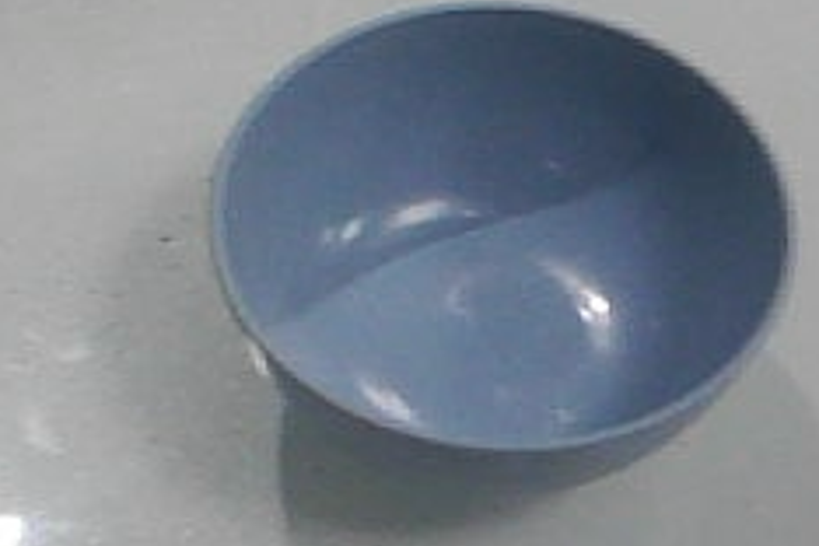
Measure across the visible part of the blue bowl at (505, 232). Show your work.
Actual span ~ 13.3 cm
Opposite edges: (215, 232), (789, 232)
Apparent span = 789 - 215 = 574 px
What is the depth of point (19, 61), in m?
0.500
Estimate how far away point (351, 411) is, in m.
0.363
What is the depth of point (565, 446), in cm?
35.6
